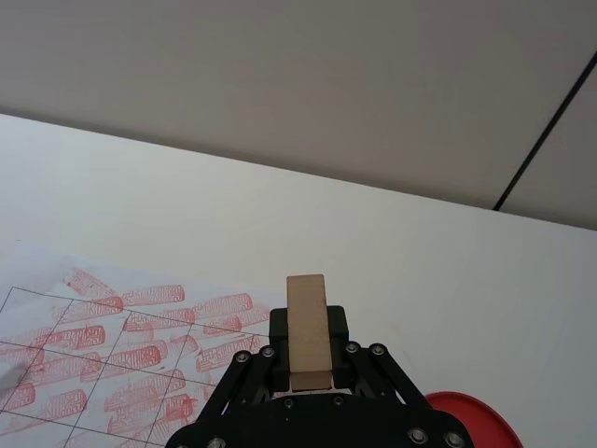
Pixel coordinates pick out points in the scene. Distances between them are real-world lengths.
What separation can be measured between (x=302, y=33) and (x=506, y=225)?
199 millimetres

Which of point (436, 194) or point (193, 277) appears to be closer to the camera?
point (193, 277)

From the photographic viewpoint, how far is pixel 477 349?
0.223 m

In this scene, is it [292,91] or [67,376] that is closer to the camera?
[67,376]

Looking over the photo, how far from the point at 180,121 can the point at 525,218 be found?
28.5 cm

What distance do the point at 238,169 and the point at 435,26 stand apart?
0.566 feet

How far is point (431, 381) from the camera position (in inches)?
8.34

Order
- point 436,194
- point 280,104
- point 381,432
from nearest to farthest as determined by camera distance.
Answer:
point 381,432, point 280,104, point 436,194

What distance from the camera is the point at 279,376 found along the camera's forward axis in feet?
0.478

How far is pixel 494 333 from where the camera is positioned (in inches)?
8.98

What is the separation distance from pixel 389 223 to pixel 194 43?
0.619 feet

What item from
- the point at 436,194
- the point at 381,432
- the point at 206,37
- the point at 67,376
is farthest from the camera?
the point at 436,194

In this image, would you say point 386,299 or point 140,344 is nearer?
point 140,344

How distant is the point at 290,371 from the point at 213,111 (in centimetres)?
21.8

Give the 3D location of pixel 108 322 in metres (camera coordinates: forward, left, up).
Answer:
(0.225, 0.116, -0.061)

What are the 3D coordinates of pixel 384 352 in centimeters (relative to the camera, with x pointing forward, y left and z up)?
(14.4, -3.5, -5.0)

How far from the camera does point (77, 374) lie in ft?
0.680

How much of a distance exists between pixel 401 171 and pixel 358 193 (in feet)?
0.125

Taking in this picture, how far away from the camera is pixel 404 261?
25.5cm

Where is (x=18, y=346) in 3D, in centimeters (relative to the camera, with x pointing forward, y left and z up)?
(21.7, 16.7, -7.3)

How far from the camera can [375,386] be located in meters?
0.128

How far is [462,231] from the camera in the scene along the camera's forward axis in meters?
0.269

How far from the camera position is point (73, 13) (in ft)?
0.851
